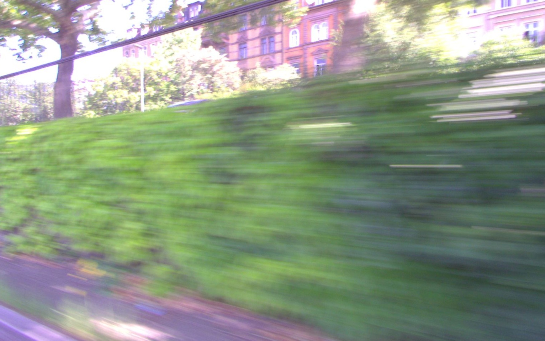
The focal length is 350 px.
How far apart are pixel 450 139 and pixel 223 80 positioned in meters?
2.26

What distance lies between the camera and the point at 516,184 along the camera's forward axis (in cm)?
185

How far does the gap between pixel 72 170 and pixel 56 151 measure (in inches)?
13.9

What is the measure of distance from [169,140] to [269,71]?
1.21m

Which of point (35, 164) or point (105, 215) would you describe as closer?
point (105, 215)

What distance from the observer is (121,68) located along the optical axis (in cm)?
424

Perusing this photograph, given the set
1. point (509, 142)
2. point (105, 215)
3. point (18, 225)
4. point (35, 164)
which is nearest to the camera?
point (509, 142)

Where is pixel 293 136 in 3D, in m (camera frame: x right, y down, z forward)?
(0.16, -0.26, 2.81)

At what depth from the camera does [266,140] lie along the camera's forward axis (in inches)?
121

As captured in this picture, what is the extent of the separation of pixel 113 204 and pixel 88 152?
71 centimetres

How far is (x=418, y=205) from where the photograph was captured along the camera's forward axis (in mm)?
2344

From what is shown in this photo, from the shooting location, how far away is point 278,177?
2826 millimetres

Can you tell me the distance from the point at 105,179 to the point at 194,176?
4.45 feet

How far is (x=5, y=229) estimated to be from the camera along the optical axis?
17.2 feet

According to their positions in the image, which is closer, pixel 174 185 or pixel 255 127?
pixel 255 127

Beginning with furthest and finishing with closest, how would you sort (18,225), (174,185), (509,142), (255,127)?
(18,225) → (174,185) → (255,127) → (509,142)

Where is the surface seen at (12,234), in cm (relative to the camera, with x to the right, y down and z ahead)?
(-418, 99, 541)

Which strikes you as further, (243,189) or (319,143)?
(243,189)

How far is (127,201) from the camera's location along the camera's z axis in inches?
159

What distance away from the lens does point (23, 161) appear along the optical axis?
5008 mm

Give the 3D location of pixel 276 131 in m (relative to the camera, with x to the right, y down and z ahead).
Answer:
(0.03, -0.32, 2.95)

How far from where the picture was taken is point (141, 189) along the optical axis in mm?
3758

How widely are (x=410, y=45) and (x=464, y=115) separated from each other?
2.06 feet
